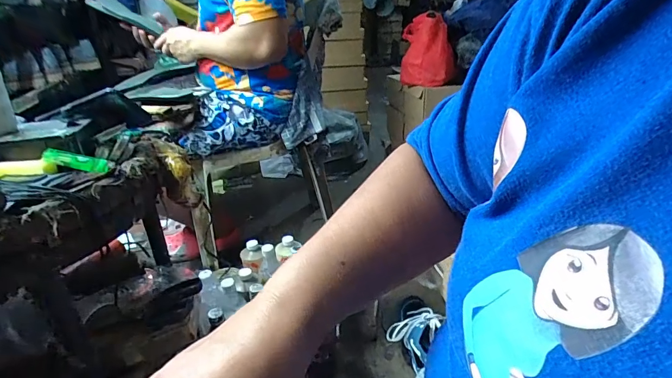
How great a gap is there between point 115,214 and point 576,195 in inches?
18.04

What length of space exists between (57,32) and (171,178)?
1090mm

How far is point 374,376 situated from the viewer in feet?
2.679

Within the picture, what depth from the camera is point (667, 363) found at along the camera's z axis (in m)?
0.115

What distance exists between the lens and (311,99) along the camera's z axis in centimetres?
103.0

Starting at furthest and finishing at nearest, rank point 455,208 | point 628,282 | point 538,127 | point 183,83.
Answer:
point 183,83 > point 455,208 > point 538,127 > point 628,282

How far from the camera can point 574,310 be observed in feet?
0.447

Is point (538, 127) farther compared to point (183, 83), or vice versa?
point (183, 83)

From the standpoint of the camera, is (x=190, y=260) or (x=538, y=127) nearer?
(x=538, y=127)

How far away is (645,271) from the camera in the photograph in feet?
0.417

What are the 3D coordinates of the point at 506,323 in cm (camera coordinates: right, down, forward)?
(6.8, 5.4, 15.3)

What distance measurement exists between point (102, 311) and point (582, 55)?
673 mm

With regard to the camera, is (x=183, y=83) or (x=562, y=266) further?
(x=183, y=83)

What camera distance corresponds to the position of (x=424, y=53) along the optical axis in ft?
3.378

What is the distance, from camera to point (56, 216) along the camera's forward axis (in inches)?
15.22

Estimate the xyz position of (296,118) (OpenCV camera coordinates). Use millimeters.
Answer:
(-105, -188, 1018)

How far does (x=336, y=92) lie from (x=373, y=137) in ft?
1.244

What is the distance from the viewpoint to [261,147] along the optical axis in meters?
1.024

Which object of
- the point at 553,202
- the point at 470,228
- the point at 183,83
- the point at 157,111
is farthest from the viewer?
the point at 183,83

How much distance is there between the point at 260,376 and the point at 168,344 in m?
0.392

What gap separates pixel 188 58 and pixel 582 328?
107.9 centimetres

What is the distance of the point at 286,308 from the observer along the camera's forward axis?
228 millimetres

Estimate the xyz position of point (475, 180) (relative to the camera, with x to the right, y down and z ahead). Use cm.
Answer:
(9.4, -0.6, 25.6)
